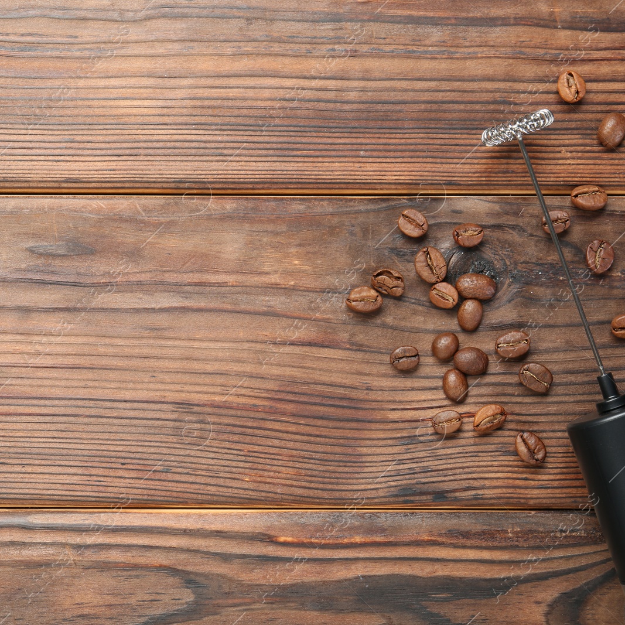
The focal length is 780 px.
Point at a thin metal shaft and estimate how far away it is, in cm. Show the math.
Pixel: (560, 255)
Edges: (518, 135), (604, 375)
Size in pixels = √((604 − 518)² + (375 − 135)²) = 255 px
True size ≈ 7.9 cm
Depth = focal length × true size / size in pixels = 780 × 7.9 / 255 = 24.2 cm
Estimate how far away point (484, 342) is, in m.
0.259
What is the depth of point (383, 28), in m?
0.263
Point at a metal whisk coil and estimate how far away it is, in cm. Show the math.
Pixel: (518, 127)
Edges: (482, 140), (552, 114)
Size in pixels = √((552 − 482)² + (140 − 114)²) = 75 px
True size ≈ 2.4 cm
Depth = focal length × true size / size in pixels = 780 × 2.4 / 75 = 25.0 cm
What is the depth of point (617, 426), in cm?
22.4
